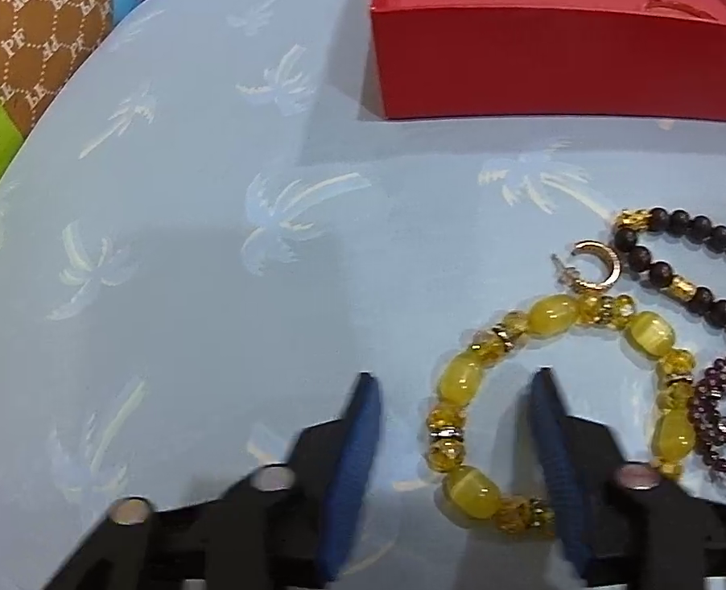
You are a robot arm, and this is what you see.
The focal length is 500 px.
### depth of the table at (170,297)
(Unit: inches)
Roughly 6.2 in.

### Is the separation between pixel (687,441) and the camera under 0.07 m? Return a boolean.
False

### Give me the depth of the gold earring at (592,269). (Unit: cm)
13.9 cm from the camera.

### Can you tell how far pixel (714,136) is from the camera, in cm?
Close to 15.8 cm.

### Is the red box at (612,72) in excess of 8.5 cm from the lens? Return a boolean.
True

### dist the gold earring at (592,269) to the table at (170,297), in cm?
~13.6 cm

